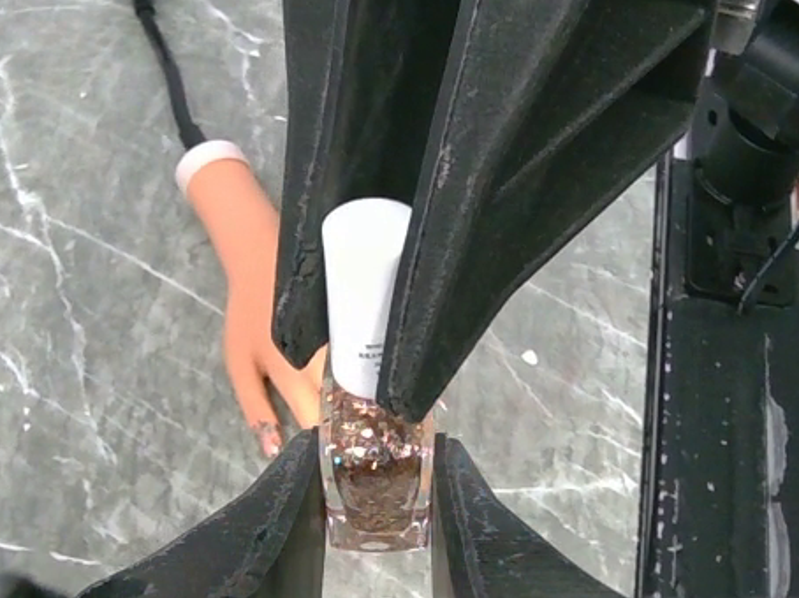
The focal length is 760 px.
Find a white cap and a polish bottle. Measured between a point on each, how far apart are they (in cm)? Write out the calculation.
White cap: pixel (365, 231), depth: about 11.4 cm
Polish bottle: pixel (373, 445), depth: about 12.8 cm
Gap across the image: about 3.4 cm
Depth gap = 12.8 - 11.4 = 1.4 cm
Distance = sqrt(gap across the image^2 + depth gap^2) = sqrt(3.4^2 + 1.4^2) = 3.7 cm
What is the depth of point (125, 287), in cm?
49.4
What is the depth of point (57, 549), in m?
0.415
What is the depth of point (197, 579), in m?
0.077
